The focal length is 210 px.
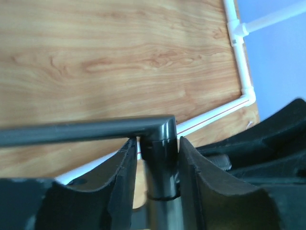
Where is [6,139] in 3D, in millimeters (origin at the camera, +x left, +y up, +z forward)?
(80, -13, 114)

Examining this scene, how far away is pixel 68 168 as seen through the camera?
269 mm

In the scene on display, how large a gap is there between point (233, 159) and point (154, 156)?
0.068m

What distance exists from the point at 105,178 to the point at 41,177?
8.34 inches

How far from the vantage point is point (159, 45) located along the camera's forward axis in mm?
401

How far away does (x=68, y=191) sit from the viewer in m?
0.041

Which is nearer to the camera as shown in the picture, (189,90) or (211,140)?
(189,90)

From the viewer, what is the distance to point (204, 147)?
0.162m

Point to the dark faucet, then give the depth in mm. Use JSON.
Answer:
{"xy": [159, 158], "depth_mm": 139}

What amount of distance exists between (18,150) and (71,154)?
5.9 cm

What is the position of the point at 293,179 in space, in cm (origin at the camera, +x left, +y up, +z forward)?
(-9.3, -4.3, 13.2)

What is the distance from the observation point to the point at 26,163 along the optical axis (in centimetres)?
24.0

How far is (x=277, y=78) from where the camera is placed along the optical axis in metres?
0.657

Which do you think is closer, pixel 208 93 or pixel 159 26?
pixel 159 26

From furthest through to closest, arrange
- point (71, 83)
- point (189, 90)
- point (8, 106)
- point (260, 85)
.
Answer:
point (260, 85) > point (189, 90) > point (71, 83) > point (8, 106)

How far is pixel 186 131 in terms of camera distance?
38.9cm

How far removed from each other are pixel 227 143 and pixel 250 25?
19.59 inches

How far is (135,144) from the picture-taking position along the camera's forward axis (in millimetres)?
135
